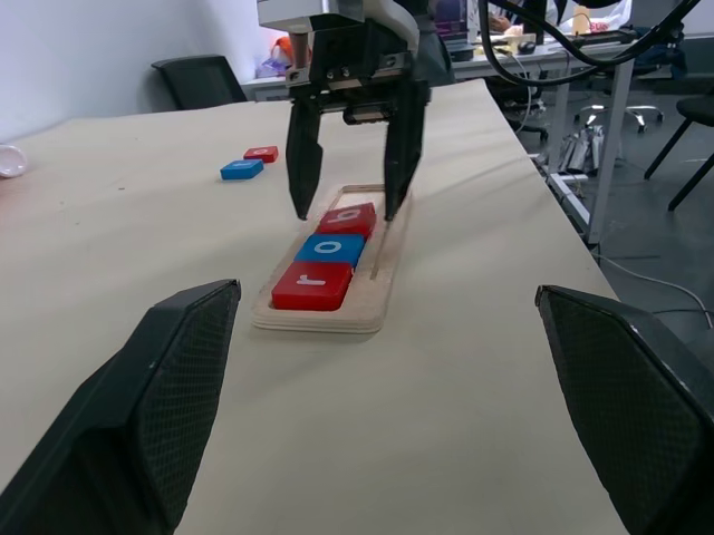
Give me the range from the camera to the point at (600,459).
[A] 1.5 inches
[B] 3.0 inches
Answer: B
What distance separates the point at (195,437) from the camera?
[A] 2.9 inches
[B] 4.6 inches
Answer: A
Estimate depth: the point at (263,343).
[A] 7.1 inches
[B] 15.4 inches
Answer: A
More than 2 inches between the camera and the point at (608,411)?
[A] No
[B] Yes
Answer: B
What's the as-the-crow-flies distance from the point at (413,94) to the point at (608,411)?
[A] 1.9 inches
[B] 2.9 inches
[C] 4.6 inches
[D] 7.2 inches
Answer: D
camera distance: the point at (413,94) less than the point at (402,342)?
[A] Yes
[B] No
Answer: B
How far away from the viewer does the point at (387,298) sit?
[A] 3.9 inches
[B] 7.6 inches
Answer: B
